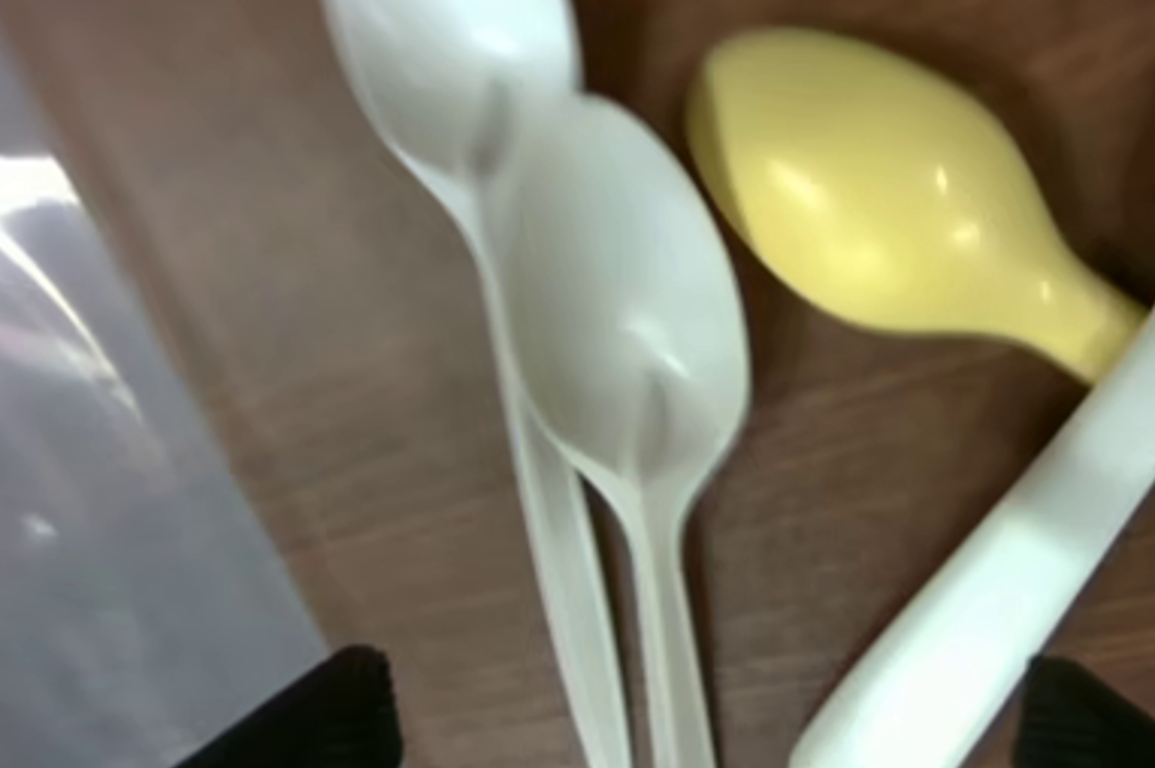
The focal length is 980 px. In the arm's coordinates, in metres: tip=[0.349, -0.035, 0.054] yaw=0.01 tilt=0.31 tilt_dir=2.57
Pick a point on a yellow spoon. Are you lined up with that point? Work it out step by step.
Yellow spoon: at (872, 185)
Going straight down, the gripper lands at: (808, 465)
Offset right in the picture ≈ 0.008 m
Offset up in the picture ≈ 0.044 m
Picture right, in the arm's axes = (cos(yaw), sin(yaw)) = (cos(0.01), sin(0.01)) = (1.000, 0.010)
Picture up, in the arm's axes = (-sin(yaw), cos(yaw)) = (-0.010, 1.000)
Move = offset right × picture right + offset up × picture up = 0.008 × (1.000, 0.010) + 0.044 × (-0.010, 1.000) = (0.008, 0.044) m
Goal = tip + move = (0.349, -0.035) + (0.008, 0.044) = (0.357, 0.009) m
Length of the move = √(0.008² + 0.044²) = 0.045 m
Lined up (within 0.02 m)? 0.045 ≥ 0.02, so no
